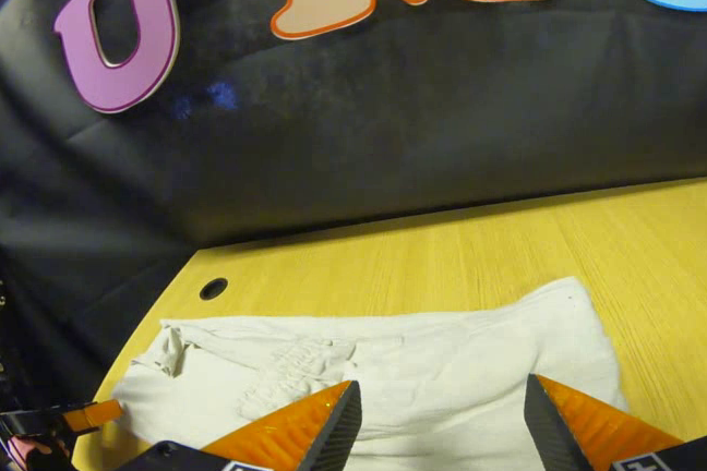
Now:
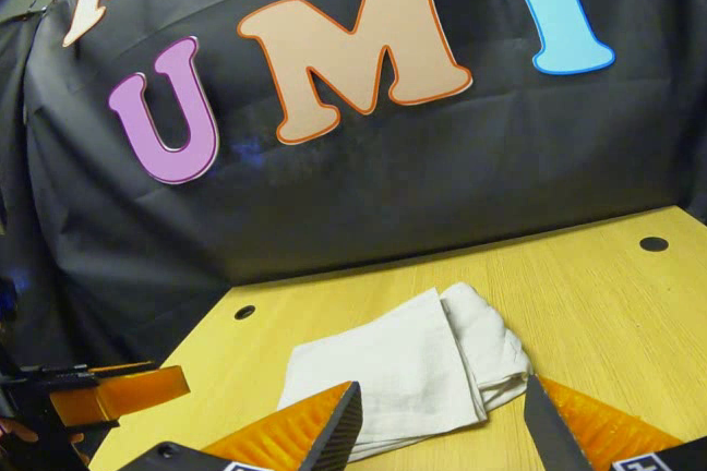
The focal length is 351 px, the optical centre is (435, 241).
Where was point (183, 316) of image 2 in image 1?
[136, 293]
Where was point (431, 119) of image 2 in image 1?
[503, 26]
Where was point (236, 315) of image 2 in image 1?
[202, 292]
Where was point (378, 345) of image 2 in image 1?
[445, 362]
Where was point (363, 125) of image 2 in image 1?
[407, 22]
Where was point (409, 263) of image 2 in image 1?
[444, 221]
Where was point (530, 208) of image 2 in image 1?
[612, 159]
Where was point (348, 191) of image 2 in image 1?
[372, 114]
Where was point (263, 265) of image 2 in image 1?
[237, 221]
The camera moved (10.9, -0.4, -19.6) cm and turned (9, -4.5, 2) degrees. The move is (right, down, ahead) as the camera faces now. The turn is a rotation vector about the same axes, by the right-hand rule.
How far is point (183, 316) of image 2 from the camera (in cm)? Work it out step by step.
Match in image 1: (136, 293)
Lens distortion: too large to triangulate
Depth ≈ 72.3 cm
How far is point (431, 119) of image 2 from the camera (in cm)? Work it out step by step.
Match in image 1: (503, 26)
Lens distortion: too large to triangulate
Depth ≈ 56.5 cm
